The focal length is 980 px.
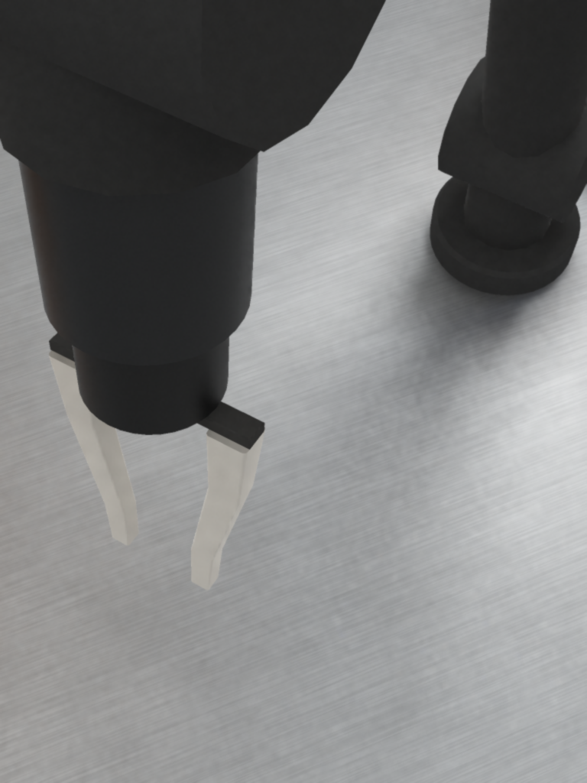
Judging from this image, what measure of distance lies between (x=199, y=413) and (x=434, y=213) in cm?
61.6

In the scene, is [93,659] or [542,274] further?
[542,274]

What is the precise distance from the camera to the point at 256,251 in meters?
0.942

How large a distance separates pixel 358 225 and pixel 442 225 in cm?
8.8

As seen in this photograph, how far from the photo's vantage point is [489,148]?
0.786 m

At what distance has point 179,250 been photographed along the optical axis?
0.277 m

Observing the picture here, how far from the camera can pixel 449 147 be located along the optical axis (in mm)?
804

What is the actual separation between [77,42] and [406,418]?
0.669 m

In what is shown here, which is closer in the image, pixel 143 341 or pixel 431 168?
pixel 143 341

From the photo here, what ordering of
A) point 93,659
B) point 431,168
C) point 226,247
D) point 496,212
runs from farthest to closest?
point 431,168, point 496,212, point 93,659, point 226,247

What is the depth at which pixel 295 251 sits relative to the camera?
94.0 cm

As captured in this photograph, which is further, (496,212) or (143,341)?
(496,212)

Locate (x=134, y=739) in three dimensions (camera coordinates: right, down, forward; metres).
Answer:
(-0.119, 0.261, 0.734)

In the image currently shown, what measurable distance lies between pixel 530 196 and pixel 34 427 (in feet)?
1.526

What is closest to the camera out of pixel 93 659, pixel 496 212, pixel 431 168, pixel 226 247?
pixel 226 247

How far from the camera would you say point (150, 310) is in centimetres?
29.2

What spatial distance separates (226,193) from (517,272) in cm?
64.7

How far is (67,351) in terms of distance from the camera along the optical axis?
1.231 ft

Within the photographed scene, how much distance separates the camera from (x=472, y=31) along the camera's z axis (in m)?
1.072

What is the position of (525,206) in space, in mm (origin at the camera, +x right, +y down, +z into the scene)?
(193, -154, 815)

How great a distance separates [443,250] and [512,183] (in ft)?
0.398

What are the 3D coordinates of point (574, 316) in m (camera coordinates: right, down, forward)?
(0.257, -0.068, 0.897)

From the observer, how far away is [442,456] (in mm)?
836
